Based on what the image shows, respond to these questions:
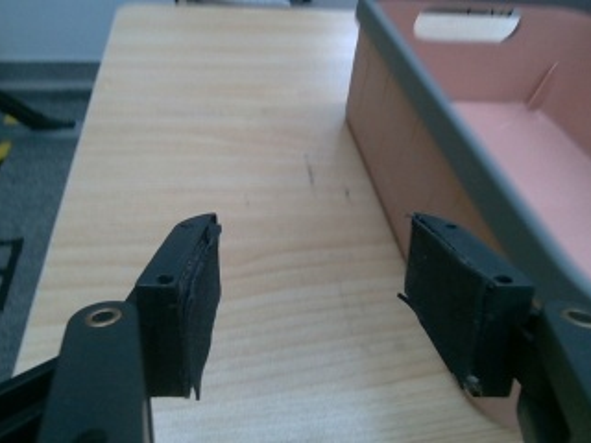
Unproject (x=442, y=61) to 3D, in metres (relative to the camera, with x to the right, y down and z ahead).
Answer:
(0.113, -0.124, 0.317)

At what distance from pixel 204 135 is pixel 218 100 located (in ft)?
0.155

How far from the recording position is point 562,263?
0.115 meters

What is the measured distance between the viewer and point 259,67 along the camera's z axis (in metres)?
0.354

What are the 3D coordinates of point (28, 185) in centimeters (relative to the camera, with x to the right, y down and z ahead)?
(-67.1, -9.1, 96.4)

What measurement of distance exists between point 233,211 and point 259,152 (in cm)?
5.8

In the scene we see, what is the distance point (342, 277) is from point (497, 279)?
0.139 metres

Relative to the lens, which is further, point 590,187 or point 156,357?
point 590,187

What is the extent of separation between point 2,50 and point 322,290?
1.444 meters

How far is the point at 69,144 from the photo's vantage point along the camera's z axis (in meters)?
1.084

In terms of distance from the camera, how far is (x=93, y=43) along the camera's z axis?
1239 mm

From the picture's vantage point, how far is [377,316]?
19.8 cm

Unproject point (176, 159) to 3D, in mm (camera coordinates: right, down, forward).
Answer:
(-78, -40, 258)

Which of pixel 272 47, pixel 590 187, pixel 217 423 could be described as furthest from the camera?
pixel 272 47

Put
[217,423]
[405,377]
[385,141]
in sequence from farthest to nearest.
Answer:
1. [385,141]
2. [405,377]
3. [217,423]

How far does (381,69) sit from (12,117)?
3.849 ft

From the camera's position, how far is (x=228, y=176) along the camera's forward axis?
9.95 inches

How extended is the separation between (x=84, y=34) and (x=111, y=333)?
1.446 meters

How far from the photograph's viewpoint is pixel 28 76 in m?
1.228

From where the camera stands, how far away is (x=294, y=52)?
38.0cm

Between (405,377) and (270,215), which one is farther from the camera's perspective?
(270,215)

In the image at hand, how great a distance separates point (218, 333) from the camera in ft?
0.595

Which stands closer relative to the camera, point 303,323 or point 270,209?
point 303,323
